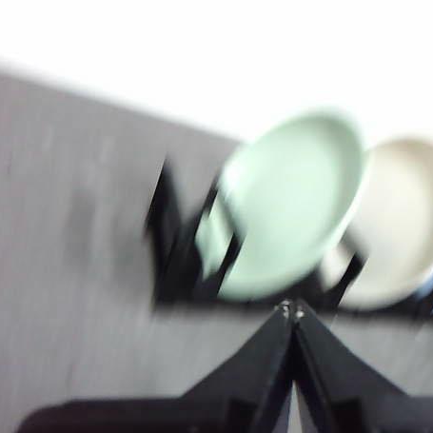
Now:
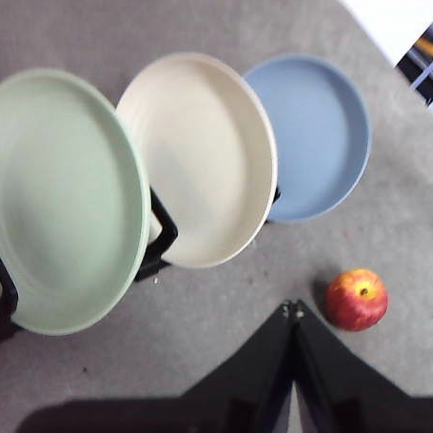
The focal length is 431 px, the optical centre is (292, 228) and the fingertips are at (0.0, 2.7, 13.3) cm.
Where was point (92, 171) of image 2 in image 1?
[319, 183]
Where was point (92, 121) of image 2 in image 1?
[334, 146]
